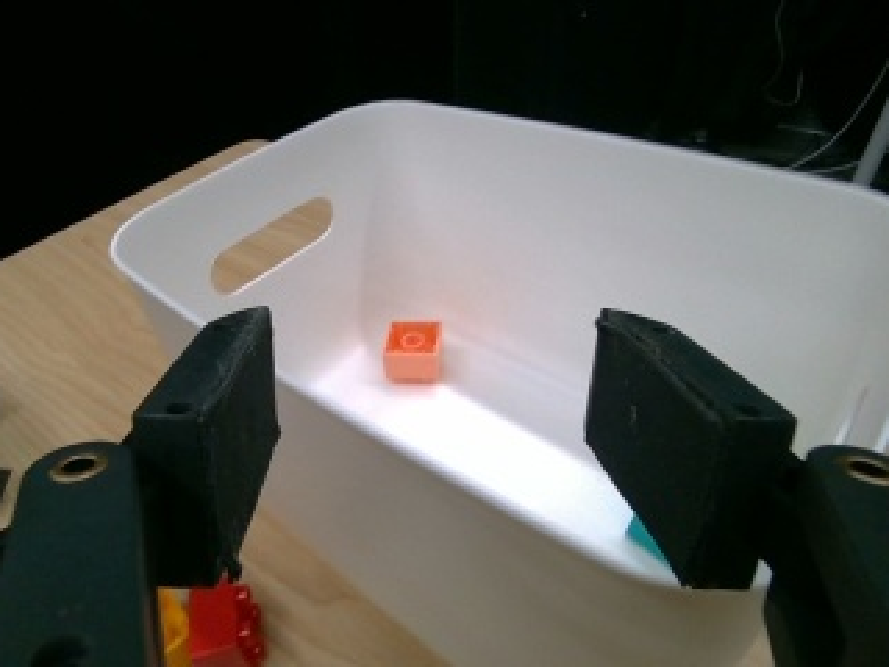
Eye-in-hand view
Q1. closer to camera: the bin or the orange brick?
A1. The bin.

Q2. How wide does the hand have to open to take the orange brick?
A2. Approximately 32 mm.

